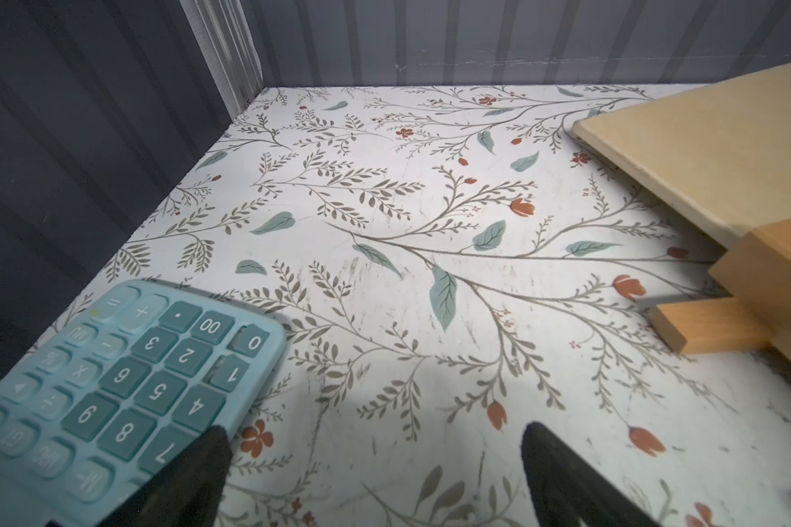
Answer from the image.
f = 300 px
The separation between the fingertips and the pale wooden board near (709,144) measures 10.1 in.
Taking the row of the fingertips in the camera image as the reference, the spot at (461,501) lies below it.
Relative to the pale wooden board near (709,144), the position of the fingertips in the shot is lower.
